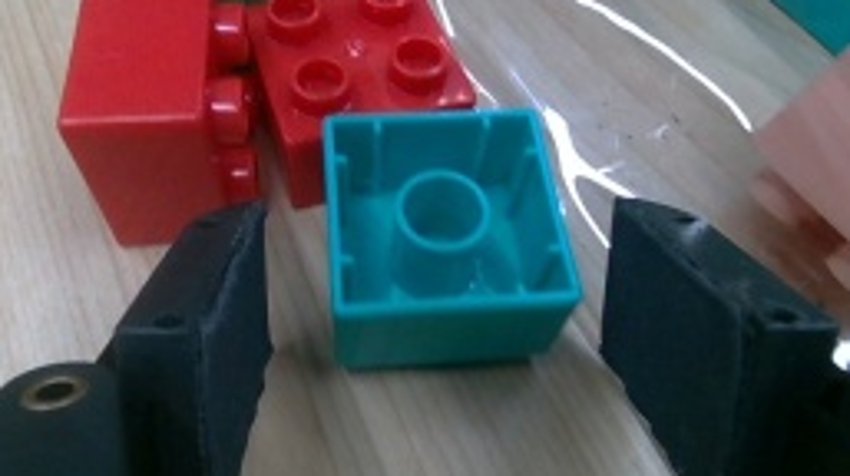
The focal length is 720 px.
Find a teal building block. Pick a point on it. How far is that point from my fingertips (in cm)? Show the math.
Where the fingertips would meet: pixel (433, 244), depth: about 11.2 cm
Teal building block: pixel (451, 269), depth: about 9.7 cm
Forward = object depth - fingertip depth = 9.7 - 11.2 = -1.5 cm
Right of the fingertips: about 0.1 cm
Down from the fingertips: about 0.2 cm
Distance = sqrt(forward^2 + right^2 + down^2) = sqrt((-1.5)^2 + 0.1^2 + 0.2^2) = 1.5 cm
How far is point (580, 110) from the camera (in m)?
0.136
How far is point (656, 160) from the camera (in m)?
0.131
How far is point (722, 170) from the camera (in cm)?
13.0
